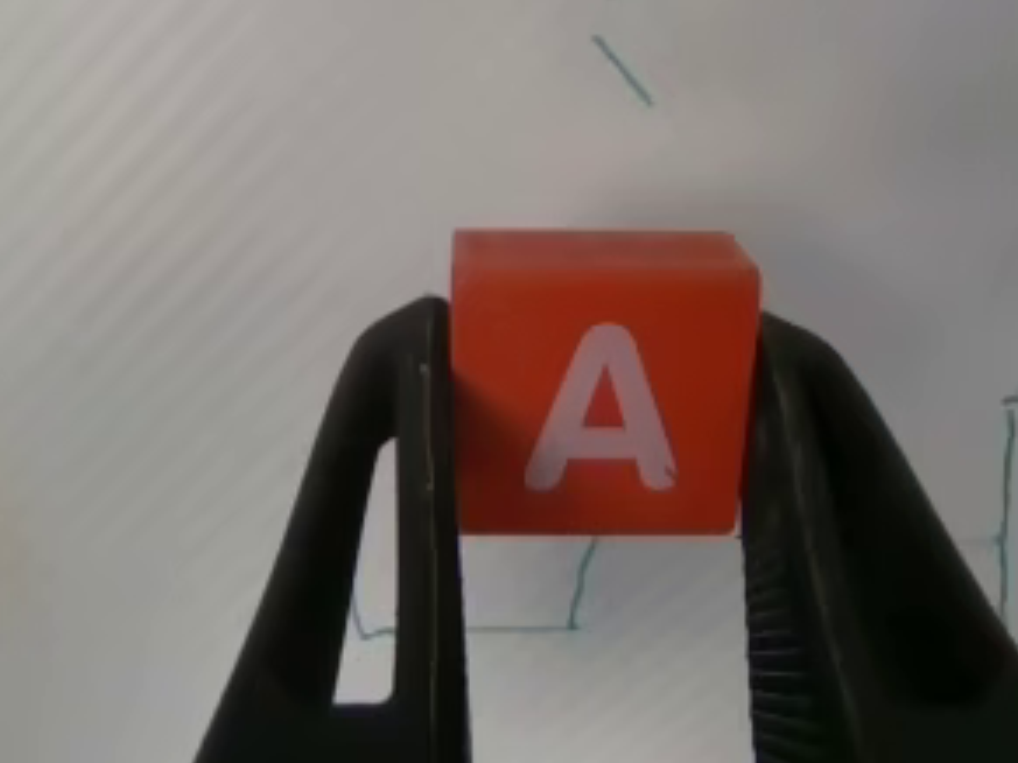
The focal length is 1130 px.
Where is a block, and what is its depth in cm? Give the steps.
Position in the image: (599, 320)
Edges: (456, 383), (750, 383)
Size in the image = 750 - 456 = 294 px
Actual size ~ 2.8 cm
Depth = focal length * actual size / size in the image = 1130 * 2.8 / 294 = 10.8 cm
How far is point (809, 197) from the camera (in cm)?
16.7
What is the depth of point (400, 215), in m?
0.168
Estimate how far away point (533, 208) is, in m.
0.168
